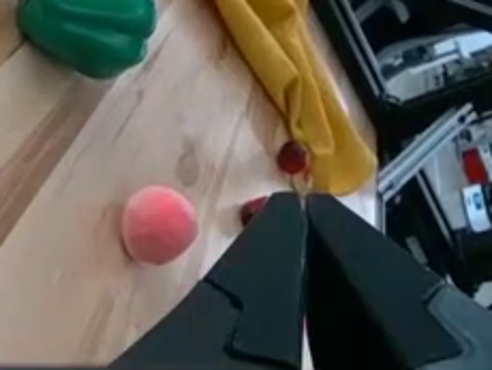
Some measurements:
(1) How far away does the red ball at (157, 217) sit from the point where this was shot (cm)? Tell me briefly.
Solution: The camera sees the red ball at (157, 217) at a depth of 30.2 centimetres.
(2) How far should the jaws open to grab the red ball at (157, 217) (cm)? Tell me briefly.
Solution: Width-wise, the red ball at (157, 217) comes in at 3.2 centimetres.
